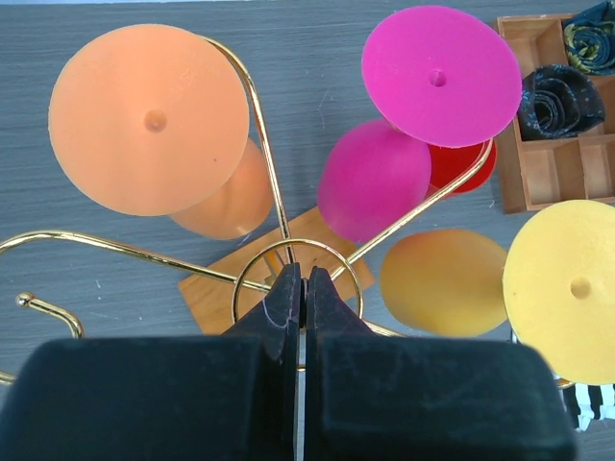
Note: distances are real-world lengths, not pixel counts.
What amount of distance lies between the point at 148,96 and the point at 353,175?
5.55 inches

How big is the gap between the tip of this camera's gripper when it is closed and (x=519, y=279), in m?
0.088

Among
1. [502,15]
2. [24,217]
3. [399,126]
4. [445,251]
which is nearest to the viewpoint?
[399,126]

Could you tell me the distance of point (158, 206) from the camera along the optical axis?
146mm

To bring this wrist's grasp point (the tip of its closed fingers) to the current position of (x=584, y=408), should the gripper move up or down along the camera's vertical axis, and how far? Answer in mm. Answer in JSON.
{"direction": "down", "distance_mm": 218}

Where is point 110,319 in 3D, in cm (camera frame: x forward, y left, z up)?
(45.9, 24.3, -10.7)

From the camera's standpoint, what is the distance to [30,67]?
0.475 metres

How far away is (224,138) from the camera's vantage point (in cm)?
14.3

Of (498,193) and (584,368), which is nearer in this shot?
(584,368)

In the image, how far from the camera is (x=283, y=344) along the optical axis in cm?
7.5

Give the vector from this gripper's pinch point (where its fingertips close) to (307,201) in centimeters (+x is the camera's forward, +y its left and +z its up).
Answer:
(34.6, -0.3, 5.8)

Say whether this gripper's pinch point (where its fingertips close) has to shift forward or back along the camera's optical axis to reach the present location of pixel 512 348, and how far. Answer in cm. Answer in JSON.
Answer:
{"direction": "back", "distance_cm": 11.5}

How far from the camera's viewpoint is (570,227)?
15.5 cm

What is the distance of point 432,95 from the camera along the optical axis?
17.2 centimetres

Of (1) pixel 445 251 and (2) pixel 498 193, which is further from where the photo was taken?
(2) pixel 498 193

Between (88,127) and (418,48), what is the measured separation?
14.8 cm

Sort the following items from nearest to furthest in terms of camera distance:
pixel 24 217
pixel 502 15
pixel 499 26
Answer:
pixel 24 217 → pixel 499 26 → pixel 502 15

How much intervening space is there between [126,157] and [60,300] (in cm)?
40.5

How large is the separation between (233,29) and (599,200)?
1.753 ft

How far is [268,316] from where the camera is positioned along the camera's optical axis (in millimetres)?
94

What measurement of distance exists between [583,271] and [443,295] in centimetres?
9.3

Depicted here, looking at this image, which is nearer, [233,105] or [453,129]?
[233,105]

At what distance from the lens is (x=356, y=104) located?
514mm

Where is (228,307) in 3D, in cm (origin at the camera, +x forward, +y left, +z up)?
(45.5, 9.6, -9.1)

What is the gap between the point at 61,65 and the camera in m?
0.479

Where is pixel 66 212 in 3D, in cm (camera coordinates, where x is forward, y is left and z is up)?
(46.5, 30.0, 2.5)

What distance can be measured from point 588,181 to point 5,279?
786 millimetres
